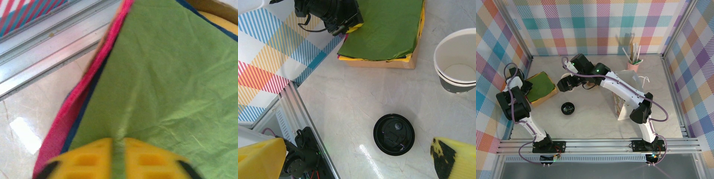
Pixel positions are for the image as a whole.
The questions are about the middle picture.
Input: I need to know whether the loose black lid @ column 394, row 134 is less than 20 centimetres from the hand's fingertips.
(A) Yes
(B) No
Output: (B)
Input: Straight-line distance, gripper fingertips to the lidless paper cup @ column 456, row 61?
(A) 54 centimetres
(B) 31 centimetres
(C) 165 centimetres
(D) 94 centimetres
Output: (B)
